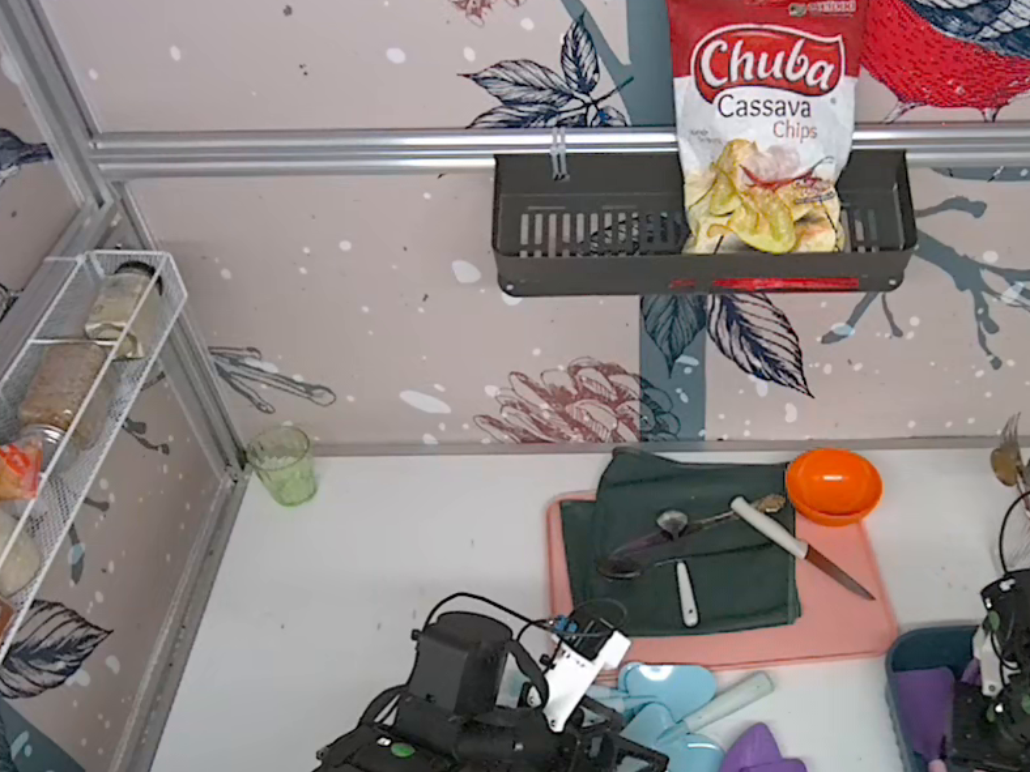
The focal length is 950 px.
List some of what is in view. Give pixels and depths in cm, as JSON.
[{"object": "pink cutting board", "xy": [847, 609], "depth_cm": 106.7}, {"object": "dark metal spoon", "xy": [625, 562], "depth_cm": 110.2}, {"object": "small green glass", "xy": [281, 455], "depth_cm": 118.6}, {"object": "dark green cloth", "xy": [652, 512], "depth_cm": 115.6}, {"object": "white handled small spoon", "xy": [686, 595], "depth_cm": 107.1}, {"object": "white handled knife", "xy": [745, 511], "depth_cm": 114.0}]
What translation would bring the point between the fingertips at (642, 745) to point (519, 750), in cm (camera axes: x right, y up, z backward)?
-9.4, 1.8, 9.5
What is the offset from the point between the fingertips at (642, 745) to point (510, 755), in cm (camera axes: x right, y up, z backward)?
-10.0, 1.5, 9.9
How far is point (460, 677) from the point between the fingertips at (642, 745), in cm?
21.8
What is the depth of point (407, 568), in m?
1.10
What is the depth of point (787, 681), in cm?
100.3
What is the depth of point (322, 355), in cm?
118.0
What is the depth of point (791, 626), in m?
1.04
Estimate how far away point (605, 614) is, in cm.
106.0
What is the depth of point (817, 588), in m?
1.09
